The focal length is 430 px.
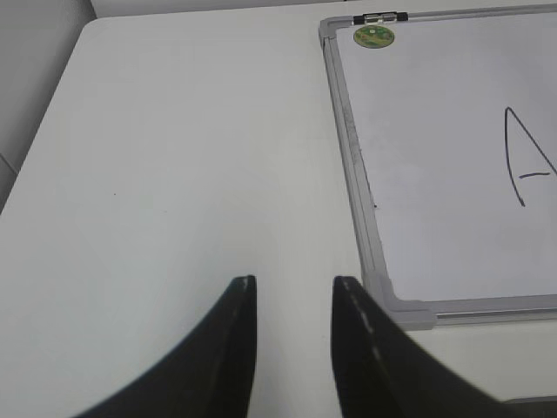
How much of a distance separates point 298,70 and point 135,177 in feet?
0.859

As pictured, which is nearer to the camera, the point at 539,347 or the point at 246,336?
the point at 246,336

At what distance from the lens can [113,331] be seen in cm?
36.6

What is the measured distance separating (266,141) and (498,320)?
29.5 cm

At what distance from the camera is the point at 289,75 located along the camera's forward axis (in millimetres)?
581

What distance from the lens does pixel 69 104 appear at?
0.568m

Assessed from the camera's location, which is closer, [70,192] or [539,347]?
[539,347]

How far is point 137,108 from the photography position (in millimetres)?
554

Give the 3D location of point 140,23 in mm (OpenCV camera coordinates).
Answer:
(-221, -273, 690)

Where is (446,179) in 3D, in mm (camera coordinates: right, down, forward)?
(174, -16, 447)

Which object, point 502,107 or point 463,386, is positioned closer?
point 463,386

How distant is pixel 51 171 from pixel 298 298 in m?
0.320

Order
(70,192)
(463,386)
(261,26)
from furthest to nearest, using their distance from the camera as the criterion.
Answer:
(261,26), (70,192), (463,386)

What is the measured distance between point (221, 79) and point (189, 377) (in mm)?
547

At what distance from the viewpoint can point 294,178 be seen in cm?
46.4

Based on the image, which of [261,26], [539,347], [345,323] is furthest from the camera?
[261,26]

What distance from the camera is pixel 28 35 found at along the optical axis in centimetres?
58.7

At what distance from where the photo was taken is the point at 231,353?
8.3 cm

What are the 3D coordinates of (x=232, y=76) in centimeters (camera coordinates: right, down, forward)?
(-6.3, -16.2, 58.7)

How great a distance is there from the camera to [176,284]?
0.391m

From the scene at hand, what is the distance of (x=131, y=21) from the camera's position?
69.5 cm

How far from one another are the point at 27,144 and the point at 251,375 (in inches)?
22.38

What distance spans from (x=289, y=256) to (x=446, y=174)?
19.0cm
